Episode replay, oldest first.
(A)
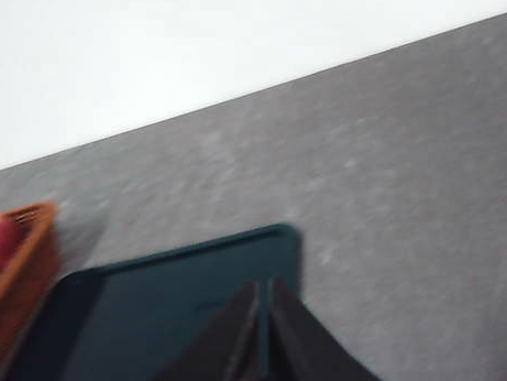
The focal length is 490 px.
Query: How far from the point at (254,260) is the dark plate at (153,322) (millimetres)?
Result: approximately 101 millimeters
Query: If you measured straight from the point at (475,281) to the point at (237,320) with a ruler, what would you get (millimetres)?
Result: approximately 294 millimeters
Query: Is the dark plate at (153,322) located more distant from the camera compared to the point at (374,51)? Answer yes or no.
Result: no
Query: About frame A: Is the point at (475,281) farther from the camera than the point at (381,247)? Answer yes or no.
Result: no
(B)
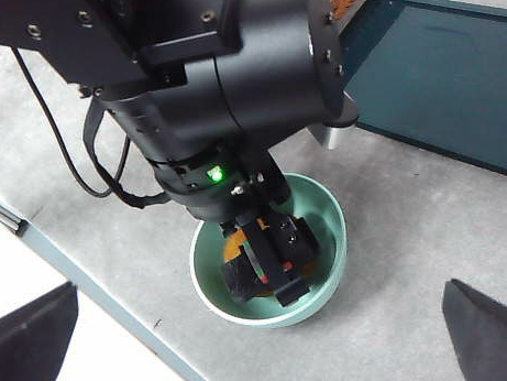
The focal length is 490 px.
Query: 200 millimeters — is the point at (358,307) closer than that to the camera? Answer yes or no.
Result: no
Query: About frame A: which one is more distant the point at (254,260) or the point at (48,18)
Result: the point at (48,18)
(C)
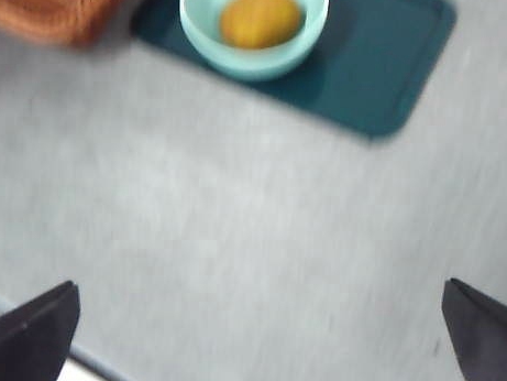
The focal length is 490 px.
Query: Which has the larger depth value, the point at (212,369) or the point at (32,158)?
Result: the point at (32,158)
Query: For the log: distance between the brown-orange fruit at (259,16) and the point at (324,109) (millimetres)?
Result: approximately 93 millimeters
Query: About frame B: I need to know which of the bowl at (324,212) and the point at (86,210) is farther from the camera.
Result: the point at (86,210)
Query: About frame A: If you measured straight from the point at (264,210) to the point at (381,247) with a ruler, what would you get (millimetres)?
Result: approximately 142 millimeters
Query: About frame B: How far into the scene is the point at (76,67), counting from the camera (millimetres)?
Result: approximately 215 millimeters
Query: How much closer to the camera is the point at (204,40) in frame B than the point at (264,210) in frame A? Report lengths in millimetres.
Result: 306 millimeters
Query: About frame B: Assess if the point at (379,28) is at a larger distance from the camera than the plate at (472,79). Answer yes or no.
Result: yes
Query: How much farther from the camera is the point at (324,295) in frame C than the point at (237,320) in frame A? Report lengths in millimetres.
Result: 273 millimeters
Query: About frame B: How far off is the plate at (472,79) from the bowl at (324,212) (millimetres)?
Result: approximately 186 millimeters
